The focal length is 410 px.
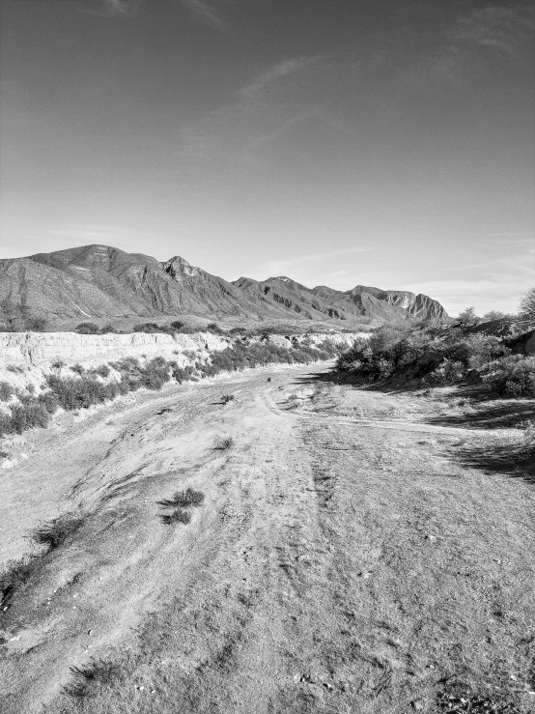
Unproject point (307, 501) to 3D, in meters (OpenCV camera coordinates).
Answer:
(1.07, 3.88, 11.00)

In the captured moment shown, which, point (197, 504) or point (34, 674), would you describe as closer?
point (34, 674)

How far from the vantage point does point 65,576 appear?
824 cm

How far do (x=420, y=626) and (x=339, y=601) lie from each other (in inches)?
52.0

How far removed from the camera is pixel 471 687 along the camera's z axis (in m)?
5.14

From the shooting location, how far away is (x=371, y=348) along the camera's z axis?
119ft

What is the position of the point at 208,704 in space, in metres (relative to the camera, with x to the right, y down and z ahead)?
(-0.76, 4.45, 5.26)

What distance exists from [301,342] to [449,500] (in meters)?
51.8

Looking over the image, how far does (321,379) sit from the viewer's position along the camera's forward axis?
38.1m

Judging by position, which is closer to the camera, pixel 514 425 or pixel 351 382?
pixel 514 425

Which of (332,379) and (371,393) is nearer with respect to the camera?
(371,393)

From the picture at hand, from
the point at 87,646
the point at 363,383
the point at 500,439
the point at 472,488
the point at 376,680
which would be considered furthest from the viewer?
the point at 363,383

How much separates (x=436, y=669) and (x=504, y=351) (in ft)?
81.1

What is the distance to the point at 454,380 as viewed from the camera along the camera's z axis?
24578 millimetres

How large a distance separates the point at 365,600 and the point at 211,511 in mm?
5007

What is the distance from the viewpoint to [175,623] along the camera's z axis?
677 centimetres

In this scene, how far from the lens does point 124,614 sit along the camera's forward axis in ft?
23.2

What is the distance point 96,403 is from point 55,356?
513 centimetres

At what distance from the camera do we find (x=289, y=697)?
5.29 metres

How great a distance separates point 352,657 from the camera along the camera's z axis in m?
5.81

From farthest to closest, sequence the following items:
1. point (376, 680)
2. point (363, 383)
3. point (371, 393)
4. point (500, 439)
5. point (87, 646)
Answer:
point (363, 383) > point (371, 393) > point (500, 439) > point (87, 646) > point (376, 680)

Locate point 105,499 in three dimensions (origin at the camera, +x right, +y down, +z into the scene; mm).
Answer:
(-4976, 4367, 12641)

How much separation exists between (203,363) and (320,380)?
12332 millimetres
